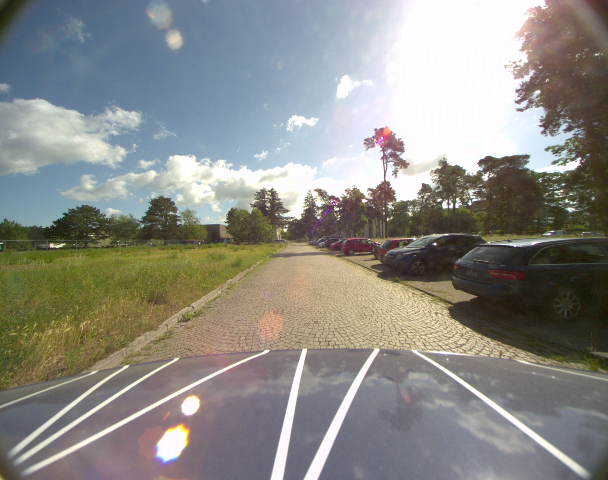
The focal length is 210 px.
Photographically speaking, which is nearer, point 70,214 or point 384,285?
point 384,285

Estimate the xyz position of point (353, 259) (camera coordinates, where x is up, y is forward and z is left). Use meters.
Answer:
(-1.26, 15.81, -3.58)

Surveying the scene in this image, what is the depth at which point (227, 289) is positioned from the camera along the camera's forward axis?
301 inches

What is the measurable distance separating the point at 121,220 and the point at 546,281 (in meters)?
104

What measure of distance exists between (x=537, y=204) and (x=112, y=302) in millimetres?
64732

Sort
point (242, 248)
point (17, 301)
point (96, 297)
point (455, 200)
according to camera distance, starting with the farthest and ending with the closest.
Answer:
1. point (455, 200)
2. point (242, 248)
3. point (96, 297)
4. point (17, 301)

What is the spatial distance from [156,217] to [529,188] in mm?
102806

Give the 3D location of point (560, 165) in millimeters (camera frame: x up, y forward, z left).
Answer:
(8663, 23923, -28555)

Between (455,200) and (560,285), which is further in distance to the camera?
(455,200)

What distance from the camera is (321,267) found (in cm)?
1179

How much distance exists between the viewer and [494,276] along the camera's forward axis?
4022 mm

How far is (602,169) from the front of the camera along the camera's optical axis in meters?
16.8

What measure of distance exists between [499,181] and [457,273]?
58.5 m

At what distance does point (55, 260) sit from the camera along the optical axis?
1657cm

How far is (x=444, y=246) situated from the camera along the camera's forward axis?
32.5ft

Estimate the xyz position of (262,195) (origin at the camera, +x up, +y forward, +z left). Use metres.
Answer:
(17.25, 78.30, 15.62)

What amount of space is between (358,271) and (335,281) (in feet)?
9.05

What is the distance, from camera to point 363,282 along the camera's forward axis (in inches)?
309

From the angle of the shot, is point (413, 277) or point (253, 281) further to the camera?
point (253, 281)

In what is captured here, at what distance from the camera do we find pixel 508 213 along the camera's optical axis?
55.7 m

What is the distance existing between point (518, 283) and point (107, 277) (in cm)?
1122

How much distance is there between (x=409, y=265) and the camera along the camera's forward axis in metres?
8.17

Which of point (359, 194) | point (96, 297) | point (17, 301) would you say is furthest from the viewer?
point (359, 194)
